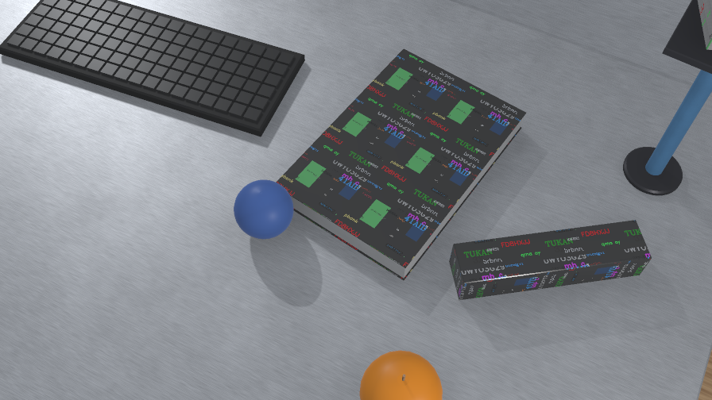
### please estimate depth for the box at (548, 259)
The camera is 73.9 cm from the box at (548, 259).

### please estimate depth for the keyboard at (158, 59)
The camera is 91.2 cm from the keyboard at (158, 59).

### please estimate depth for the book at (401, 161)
The camera is 81.5 cm from the book at (401, 161).

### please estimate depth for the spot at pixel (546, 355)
The camera is 72.5 cm from the spot at pixel (546, 355).

